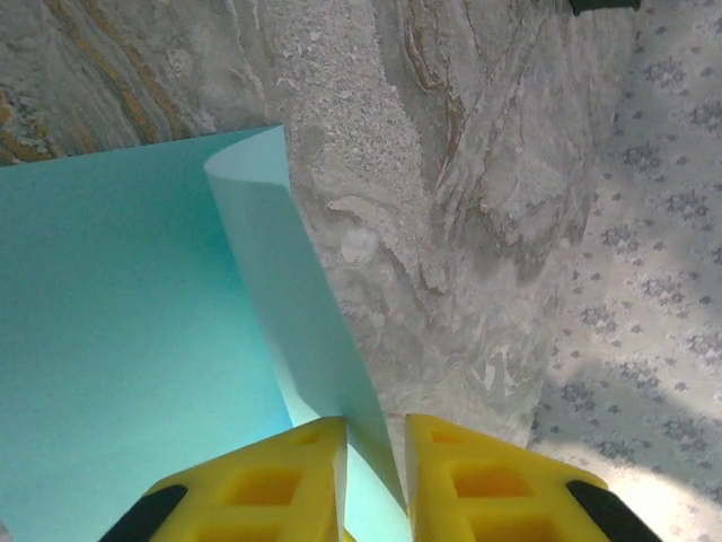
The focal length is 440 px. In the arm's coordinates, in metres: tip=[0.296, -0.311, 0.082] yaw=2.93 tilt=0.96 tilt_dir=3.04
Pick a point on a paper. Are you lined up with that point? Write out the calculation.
Paper: at (141, 369)
Where the gripper would land if lowered vertically: (372, 438)
Offset right in the image ≈ -0.017 m
Offset up in the image ≈ 0.002 m
Image right, in the arm's axes = (cos(yaw), sin(yaw)) = (cos(2.93), sin(2.93)) = (-0.978, 0.210)
Image up, in the arm's axes = (-sin(yaw), cos(yaw)) = (-0.210, -0.978)
Move = offset right * image right + offset up * image up = -0.017 * (-0.978, 0.210) + 0.002 * (-0.210, -0.978) = (0.016, -0.006) m
New position = tip + move = (0.296, -0.311) + (0.016, -0.006) = (0.312, -0.317) m
Length of the move = sqrt(0.016^2 + (-0.006)^2) = 0.017 m
Lined up (within 0.02 m)? 0.017 < 0.02, so yes
